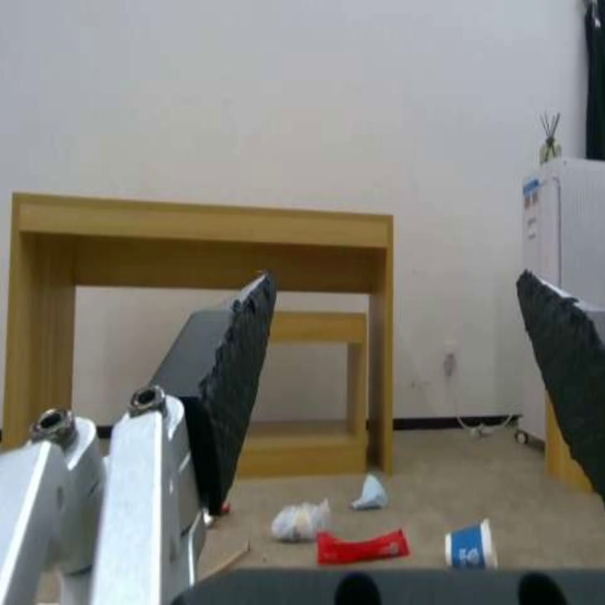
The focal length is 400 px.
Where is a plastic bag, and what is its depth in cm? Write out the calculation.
Location: (296, 523)
Edges: (271, 527), (329, 518)
Apparent size = √((329 - 271)² + (527 - 518)²) = 59 px
True size ≈ 15.5 cm
Depth = focal length · true size / apparent size = 400 · 15.5 / 59 = 105.1 cm
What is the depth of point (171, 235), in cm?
145.7
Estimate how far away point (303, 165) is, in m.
2.183
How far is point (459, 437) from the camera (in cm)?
211.0
